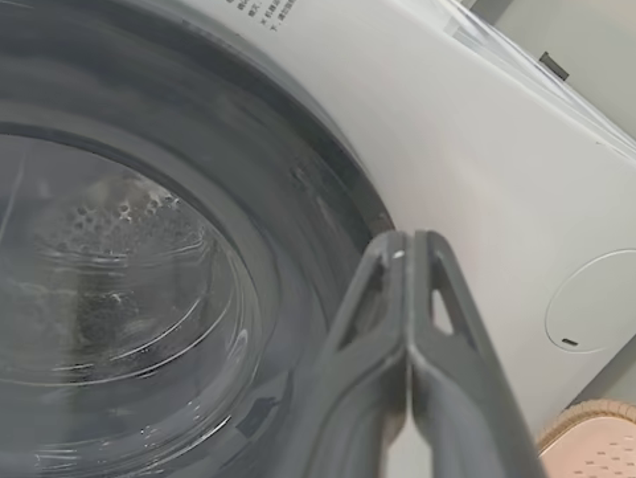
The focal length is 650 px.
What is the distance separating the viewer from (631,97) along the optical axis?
28.09 inches

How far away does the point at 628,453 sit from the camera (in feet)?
1.446

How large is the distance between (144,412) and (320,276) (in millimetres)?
206

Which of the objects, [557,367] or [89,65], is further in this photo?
[557,367]

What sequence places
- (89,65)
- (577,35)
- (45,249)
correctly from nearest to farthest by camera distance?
1. (89,65)
2. (45,249)
3. (577,35)

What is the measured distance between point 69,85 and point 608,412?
376mm

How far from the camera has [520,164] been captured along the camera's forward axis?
444 mm

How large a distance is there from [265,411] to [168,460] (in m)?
0.100

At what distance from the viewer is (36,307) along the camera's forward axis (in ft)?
1.690

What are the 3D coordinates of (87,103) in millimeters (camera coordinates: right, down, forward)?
(-123, -74, 379)

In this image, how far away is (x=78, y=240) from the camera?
48.4cm

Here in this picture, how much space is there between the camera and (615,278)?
0.511 metres

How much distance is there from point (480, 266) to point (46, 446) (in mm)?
373

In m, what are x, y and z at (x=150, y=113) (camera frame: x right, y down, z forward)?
(-0.091, -0.070, 0.381)

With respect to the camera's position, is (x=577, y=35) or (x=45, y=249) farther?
(x=577, y=35)

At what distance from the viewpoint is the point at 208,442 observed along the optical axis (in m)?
0.526

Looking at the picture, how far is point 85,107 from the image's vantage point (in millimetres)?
380

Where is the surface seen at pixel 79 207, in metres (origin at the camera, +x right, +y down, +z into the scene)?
(-0.156, -0.021, 0.466)

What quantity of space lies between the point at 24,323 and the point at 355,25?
0.332 m

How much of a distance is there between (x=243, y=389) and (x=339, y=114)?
22.3cm

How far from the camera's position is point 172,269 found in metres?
0.493

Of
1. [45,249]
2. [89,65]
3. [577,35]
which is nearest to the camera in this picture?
[89,65]

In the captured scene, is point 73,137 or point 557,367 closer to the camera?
point 73,137
